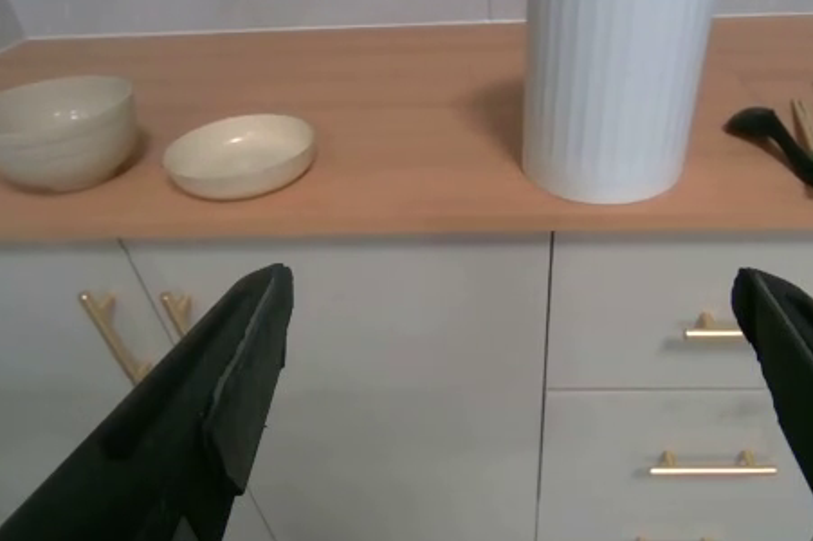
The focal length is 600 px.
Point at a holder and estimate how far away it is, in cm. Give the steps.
Pixel: (617, 83)
Endpoints: (526, 84), (699, 90)
Span in pixels = √((699 − 526)² + (90 − 84)²) = 173 px
Actual span ≈ 13.1 cm
Distance from the camera = focal length × actual span ÷ span in pixels = 600 × 13.1 ÷ 173 = 45.4 cm
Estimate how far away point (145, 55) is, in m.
0.86
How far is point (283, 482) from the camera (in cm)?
78.6
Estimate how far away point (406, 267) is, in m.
0.53
